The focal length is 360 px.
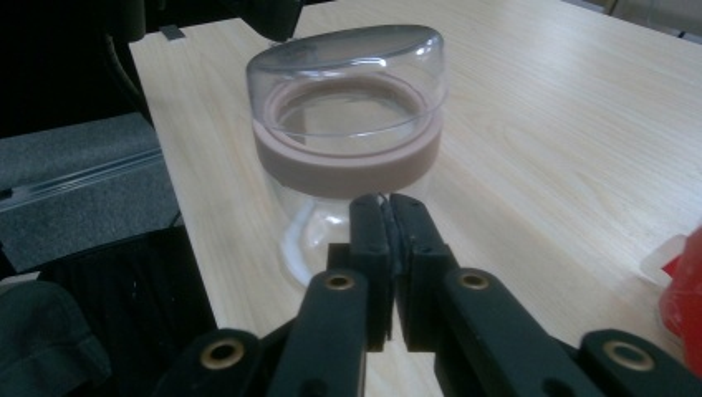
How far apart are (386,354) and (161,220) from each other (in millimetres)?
1023

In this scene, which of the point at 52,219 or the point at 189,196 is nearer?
the point at 189,196

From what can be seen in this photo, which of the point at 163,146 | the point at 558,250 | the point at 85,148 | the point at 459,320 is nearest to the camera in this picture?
the point at 459,320

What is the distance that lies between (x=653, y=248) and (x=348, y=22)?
406mm

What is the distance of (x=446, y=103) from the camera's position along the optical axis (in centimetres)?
33.1

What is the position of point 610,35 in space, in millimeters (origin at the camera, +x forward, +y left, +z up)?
(439, -321, 203)

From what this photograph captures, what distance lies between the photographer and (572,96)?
33.9cm

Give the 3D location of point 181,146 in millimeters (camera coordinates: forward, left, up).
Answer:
(286, 134, 43)

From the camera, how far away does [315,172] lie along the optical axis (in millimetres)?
125

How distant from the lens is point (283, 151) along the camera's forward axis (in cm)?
12.8

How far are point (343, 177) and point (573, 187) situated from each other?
0.667ft

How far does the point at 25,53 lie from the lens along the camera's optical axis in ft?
3.37

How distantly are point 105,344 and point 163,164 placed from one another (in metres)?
1.05

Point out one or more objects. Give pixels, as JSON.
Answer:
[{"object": "pinkish band", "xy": [348, 162]}, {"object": "transparent domed lid", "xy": [351, 63]}]

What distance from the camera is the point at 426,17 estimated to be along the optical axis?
18.82 inches

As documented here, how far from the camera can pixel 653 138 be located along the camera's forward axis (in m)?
0.29

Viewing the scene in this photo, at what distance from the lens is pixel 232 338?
0.06 meters

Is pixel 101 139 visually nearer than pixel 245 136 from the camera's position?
No
